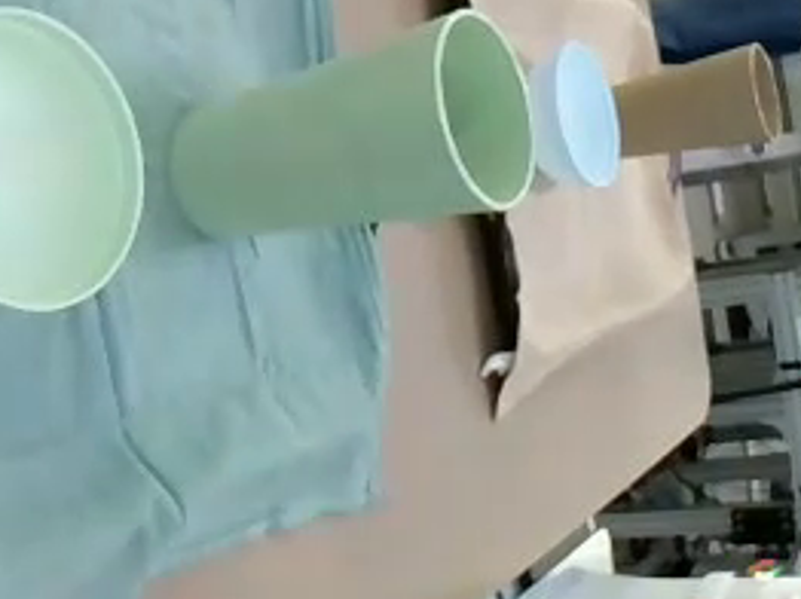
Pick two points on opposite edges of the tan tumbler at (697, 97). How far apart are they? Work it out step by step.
Actual size: about 7.2 cm
Endpoints: (694, 62), (703, 144)
Size in the image = sqrt((703 - 694)^2 + (144 - 62)^2) = 82 px
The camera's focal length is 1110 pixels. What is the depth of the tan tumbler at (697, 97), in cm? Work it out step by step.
Depth = focal length * actual size / size in the image = 1110 * 7.2 / 82 = 97.5 cm
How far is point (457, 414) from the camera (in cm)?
74.6
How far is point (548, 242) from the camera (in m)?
0.880
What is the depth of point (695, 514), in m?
2.735
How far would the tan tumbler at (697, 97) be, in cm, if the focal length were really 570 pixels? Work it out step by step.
Depth = focal length * actual size / size in the image = 570 * 7.2 / 82 = 50.0 cm
